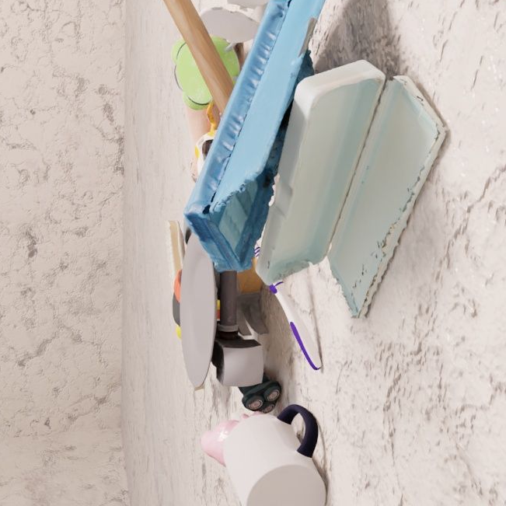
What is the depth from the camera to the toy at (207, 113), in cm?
100.1
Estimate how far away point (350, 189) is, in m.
0.482
